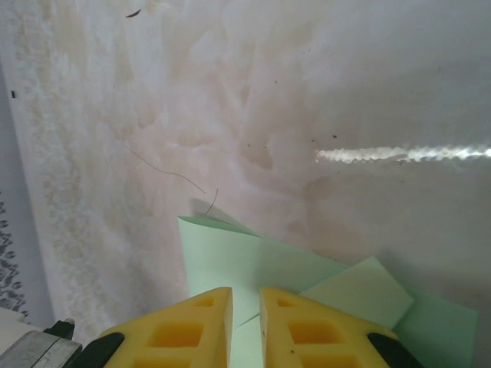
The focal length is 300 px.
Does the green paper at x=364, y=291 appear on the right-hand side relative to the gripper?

Yes.

